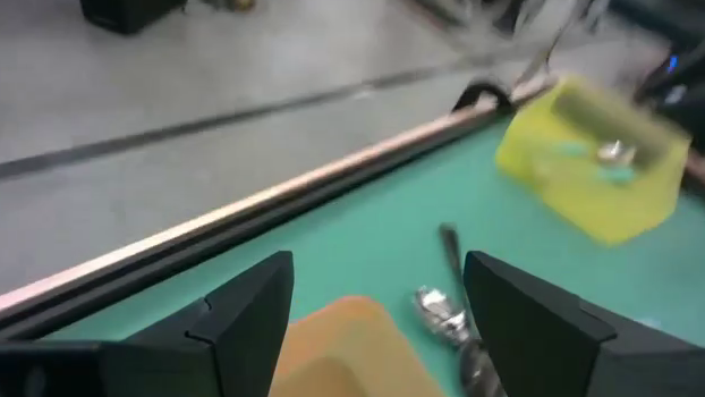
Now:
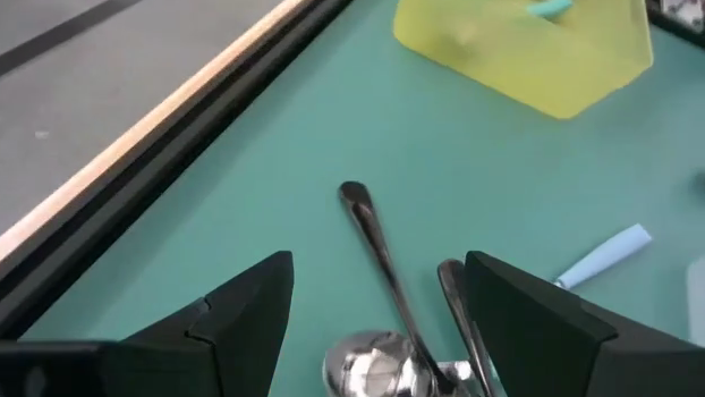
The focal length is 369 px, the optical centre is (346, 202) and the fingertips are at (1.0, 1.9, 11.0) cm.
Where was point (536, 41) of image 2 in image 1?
[596, 189]
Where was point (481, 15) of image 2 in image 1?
[555, 161]
